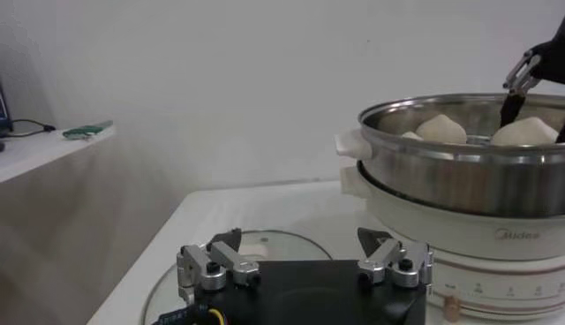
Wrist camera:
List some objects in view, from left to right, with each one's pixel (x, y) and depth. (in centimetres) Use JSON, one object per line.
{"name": "white shelf", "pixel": [20, 155], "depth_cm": 46.3}
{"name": "green tool", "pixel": [86, 132], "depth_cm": 55.1}
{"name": "white steamed bun", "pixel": [440, 128], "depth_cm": 45.8}
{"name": "white electric steamer pot", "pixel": [493, 217], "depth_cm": 28.3}
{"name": "white steamed bun", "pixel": [530, 131], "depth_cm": 37.7}

